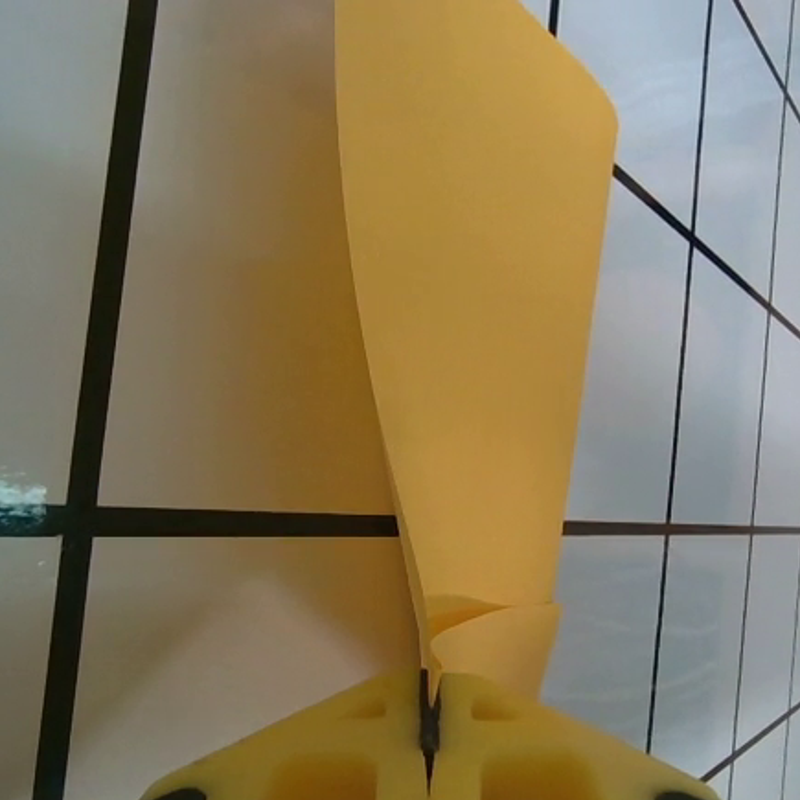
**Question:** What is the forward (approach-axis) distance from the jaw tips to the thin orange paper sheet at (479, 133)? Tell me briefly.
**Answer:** Roughly 8.0 centimetres ahead of the tips.

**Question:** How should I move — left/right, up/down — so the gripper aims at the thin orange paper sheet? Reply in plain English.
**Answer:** Needs 0.9 centimetres right and 6.4 centimetres up to point at the thin orange paper sheet.

